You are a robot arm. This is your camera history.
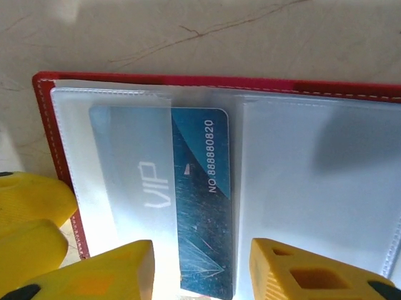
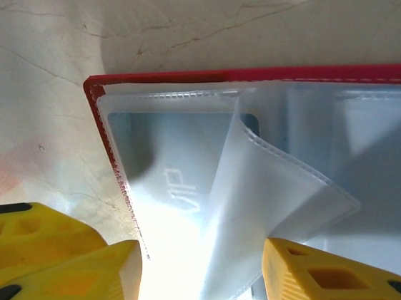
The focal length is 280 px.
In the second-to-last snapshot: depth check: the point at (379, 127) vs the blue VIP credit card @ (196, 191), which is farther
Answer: The blue VIP credit card @ (196, 191)
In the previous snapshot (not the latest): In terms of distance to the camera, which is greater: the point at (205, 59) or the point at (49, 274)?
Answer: The point at (205, 59)
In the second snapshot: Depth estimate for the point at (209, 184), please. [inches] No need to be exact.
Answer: Approximately 4 in
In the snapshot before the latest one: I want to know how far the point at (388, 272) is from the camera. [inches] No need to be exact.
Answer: Approximately 4 in
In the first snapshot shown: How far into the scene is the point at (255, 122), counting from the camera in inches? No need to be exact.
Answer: Approximately 4 in
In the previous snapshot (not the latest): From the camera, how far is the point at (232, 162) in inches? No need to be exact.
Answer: Approximately 4 in
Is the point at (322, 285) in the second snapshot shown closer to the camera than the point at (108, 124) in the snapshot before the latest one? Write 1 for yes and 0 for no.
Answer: 1
